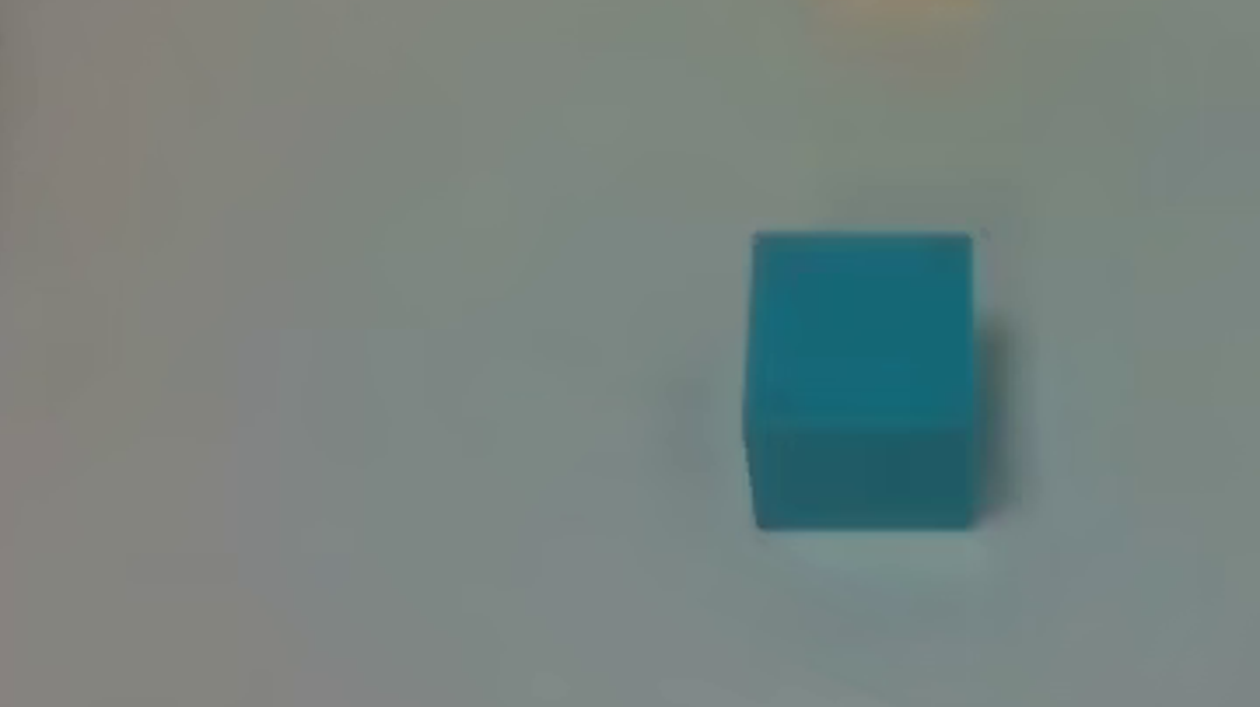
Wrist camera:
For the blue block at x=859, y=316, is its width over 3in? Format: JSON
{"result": false}
